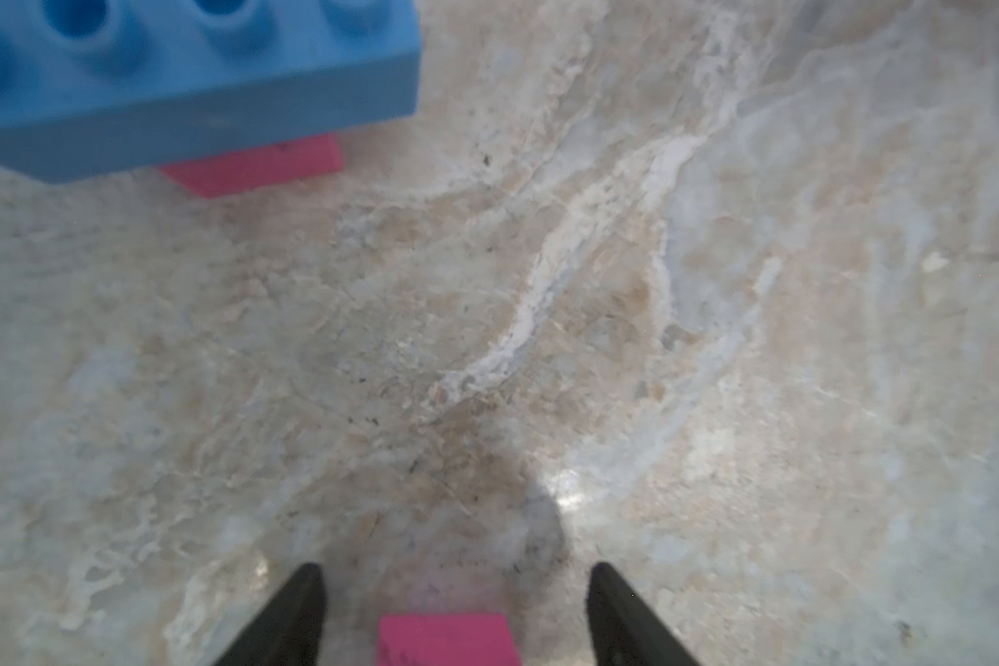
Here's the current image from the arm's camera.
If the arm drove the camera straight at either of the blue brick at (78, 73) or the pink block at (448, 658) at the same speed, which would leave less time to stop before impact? The blue brick
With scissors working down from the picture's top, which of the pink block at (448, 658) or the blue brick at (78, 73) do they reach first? The blue brick
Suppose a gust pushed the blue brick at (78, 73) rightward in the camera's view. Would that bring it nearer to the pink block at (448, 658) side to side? Yes
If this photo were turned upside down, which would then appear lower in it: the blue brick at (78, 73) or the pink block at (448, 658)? The blue brick
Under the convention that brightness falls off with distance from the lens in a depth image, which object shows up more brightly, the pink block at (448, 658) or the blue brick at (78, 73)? The blue brick
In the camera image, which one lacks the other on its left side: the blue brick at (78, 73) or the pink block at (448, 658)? The blue brick
